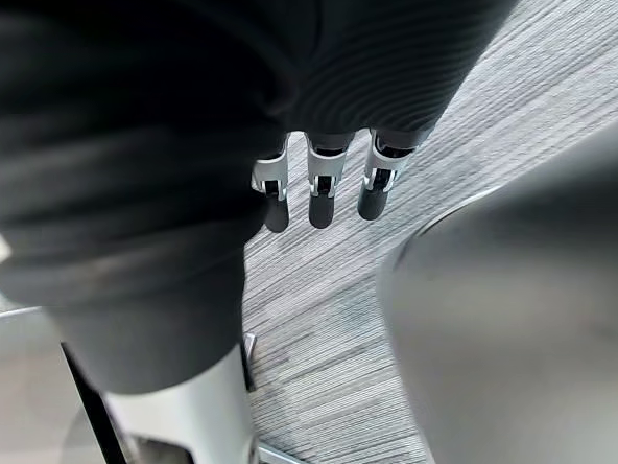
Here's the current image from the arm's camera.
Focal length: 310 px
Input: Find out if the spot at [47, 39] is farther than 0.9 in from the camera
Write 1 for yes and 0 for no.
Output: 1
Input: Range to the spot at [70, 240]? Answer in inches. Digits only.
Output: 1.8
Input: Is the spot at [155, 387] nearer the camera than the spot at [575, 64] is? Write 1 for yes and 0 for no.
Output: 1
Input: Compare the depth of the spot at [566, 50] and the spot at [181, 446]. Which is farther?
Output: spot at [566, 50]
Input: Tell me the distance from the viewpoint to the spot at [518, 107]. Answer in inches. Digits only.
Output: 18.6
Input: Distance of the spot at [566, 50] relative to the spot at [47, 39]? Answer in inches. Digits only.
Output: 24.1
Input: Find the distance between the spot at [575, 64] and the spot at [181, 446]. Answer in inches. Digits only.
Output: 24.2
